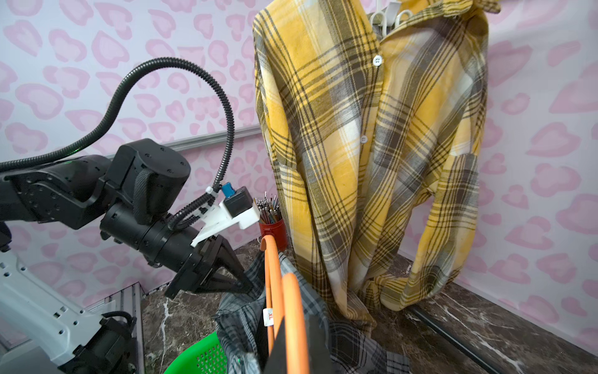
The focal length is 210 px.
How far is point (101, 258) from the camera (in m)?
0.624
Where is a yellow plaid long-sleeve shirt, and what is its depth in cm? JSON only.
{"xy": [374, 131], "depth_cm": 35.1}
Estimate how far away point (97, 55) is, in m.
0.524
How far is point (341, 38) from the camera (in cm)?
28.7
